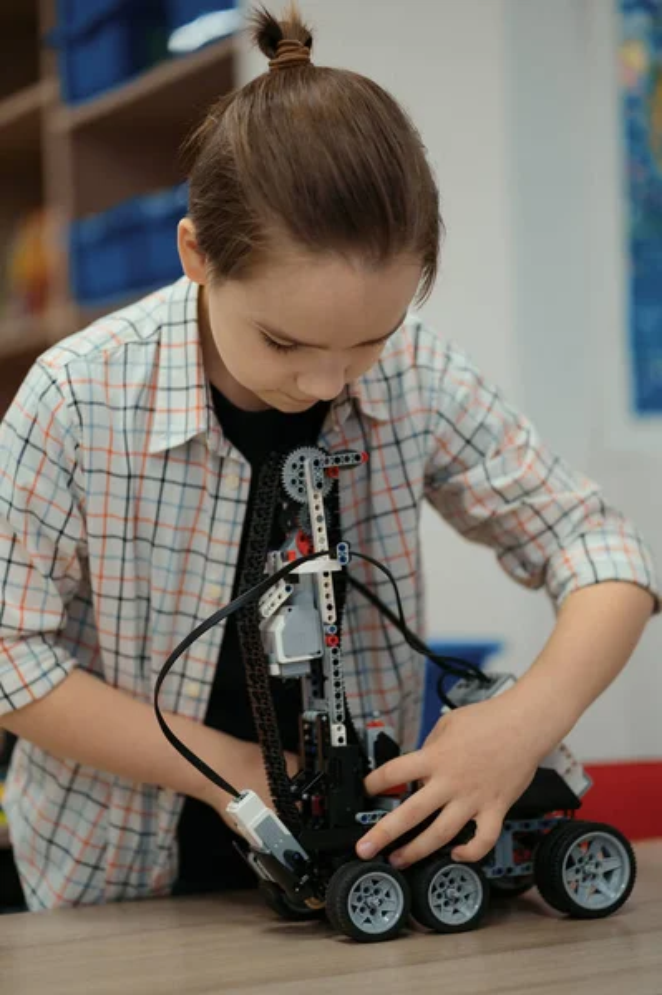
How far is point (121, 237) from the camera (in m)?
2.756
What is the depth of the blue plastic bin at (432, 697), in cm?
145.1
